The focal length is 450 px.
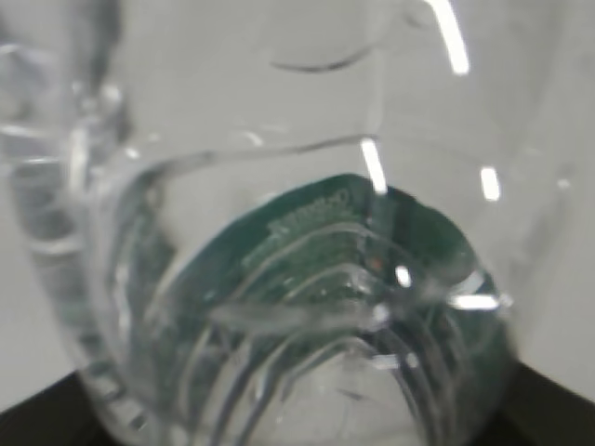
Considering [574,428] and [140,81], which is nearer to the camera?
[574,428]

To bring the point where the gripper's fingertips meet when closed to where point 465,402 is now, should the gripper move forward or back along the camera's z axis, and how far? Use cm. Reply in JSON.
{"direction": "back", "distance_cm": 4.7}

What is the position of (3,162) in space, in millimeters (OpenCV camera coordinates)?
(-182, -27, 283)

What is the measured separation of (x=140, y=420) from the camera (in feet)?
0.261

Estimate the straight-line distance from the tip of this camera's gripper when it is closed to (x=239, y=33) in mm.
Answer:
241

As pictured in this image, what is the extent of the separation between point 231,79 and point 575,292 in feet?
0.900

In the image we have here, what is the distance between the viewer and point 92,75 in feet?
0.985

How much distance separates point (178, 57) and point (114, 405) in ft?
0.897

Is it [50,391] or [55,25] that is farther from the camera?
[55,25]

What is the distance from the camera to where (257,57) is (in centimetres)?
31.2

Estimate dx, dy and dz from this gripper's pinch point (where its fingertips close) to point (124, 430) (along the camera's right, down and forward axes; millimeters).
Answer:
(-26, 9, -50)

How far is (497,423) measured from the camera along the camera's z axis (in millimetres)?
63

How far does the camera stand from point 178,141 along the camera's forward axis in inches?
11.91

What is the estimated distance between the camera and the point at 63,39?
291 mm

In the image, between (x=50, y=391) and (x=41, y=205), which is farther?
(x=41, y=205)

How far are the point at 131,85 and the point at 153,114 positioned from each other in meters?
0.025

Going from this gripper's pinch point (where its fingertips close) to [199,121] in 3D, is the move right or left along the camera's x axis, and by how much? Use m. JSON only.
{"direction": "left", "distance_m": 0.066}

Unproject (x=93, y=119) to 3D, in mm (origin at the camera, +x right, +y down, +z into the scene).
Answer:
(-135, -57, 301)

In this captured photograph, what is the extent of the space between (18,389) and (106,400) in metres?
0.311

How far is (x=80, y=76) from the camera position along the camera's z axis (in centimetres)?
29.7

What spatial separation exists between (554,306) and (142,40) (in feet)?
1.079

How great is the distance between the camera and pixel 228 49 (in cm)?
31.0

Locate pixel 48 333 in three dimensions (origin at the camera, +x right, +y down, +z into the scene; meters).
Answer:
(-0.180, 0.091, 0.330)

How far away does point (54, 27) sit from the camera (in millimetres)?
288

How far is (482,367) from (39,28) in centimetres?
31.4
